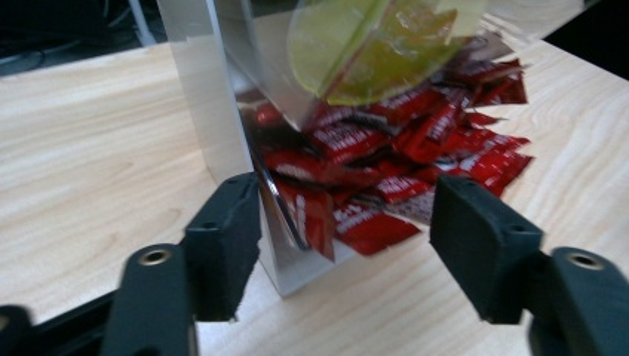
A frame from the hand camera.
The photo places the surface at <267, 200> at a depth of 14.6 centimeters.
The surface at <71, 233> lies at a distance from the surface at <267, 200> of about 15.9 centimeters.
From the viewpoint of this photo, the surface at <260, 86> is 10.7 centimeters away.
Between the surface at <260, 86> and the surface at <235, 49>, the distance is 1.6 centimeters.
